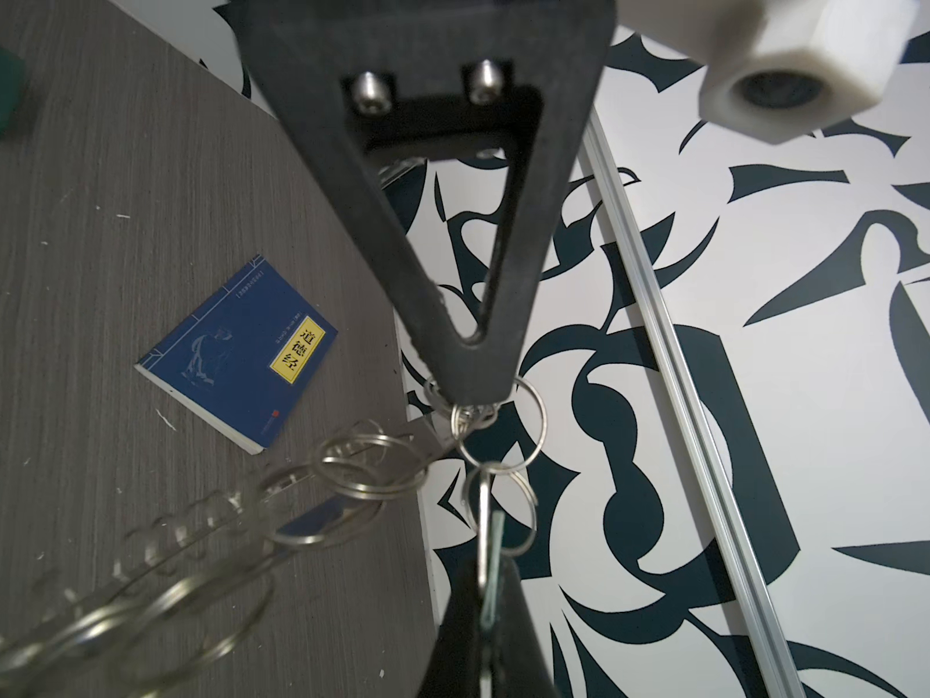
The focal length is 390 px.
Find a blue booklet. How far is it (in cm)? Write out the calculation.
Position in the image: (237, 362)
Endpoints: (194, 412), (305, 300)
Size in pixels = sqrt((305 - 194)^2 + (412 - 300)^2) = 158 px
True size ≈ 18.3 cm
Distance from the camera = focal length * true size / size in pixels = 390 * 18.3 / 158 = 45.2 cm
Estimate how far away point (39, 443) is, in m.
0.283
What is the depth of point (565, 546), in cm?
53.1
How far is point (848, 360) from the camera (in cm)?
41.0
